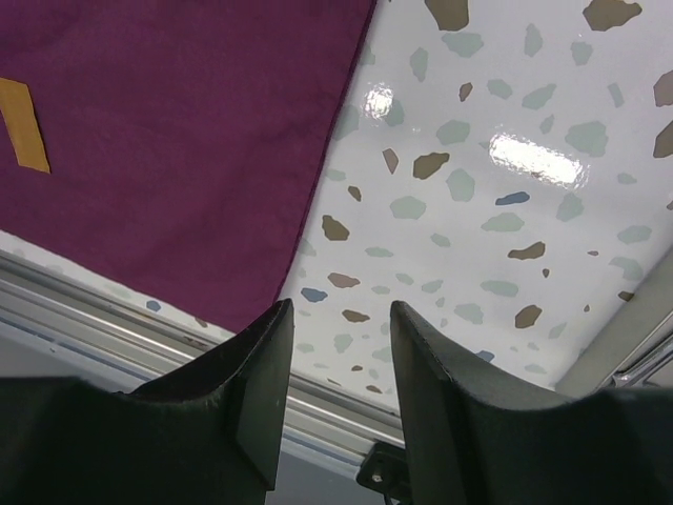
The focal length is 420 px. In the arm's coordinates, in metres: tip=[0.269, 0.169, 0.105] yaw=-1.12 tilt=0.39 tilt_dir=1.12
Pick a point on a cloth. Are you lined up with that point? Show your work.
Cloth: pixel (185, 113)
Spot straight below the gripper: (386, 198)
Error right in the picture: about -0.111 m
Error up in the picture: about 0.041 m
Picture right, in the arm's axes = (cos(yaw), sin(yaw)) = (cos(-1.12), sin(-1.12)) = (0.436, -0.900)
Picture up, in the arm's axes = (-sin(yaw), cos(yaw)) = (0.900, 0.436)
Move = error right * picture right + error up * picture up = -0.111 * (0.436, -0.900) + 0.041 * (0.900, 0.436) = (-0.011, 0.118) m
Target = tip + move = (0.269, 0.169) + (-0.011, 0.118) = (0.258, 0.287) m
Length of the move = sqrt((-0.011)^2 + 0.118^2) = 0.119 m
Lined up (within 0.02 m)? 0.119 >= 0.02, so no
